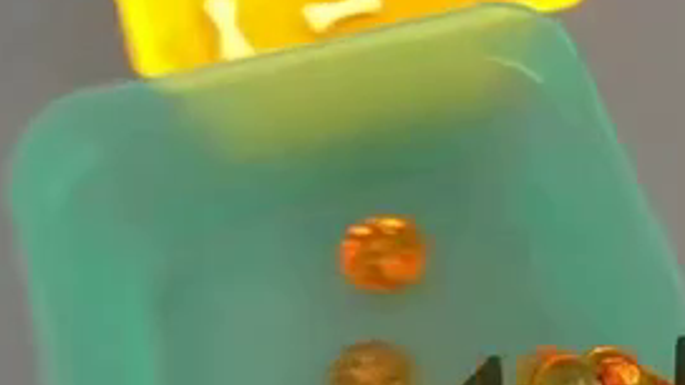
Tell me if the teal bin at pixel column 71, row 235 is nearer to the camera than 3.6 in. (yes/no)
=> No.
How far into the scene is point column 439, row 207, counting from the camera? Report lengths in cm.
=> 24.2 cm.
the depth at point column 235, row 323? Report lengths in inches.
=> 9.1 in.
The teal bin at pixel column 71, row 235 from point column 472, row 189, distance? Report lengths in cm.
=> 11.0 cm.
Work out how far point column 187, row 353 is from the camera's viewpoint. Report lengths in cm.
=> 22.7 cm.
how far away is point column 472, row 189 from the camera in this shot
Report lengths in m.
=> 0.243 m.
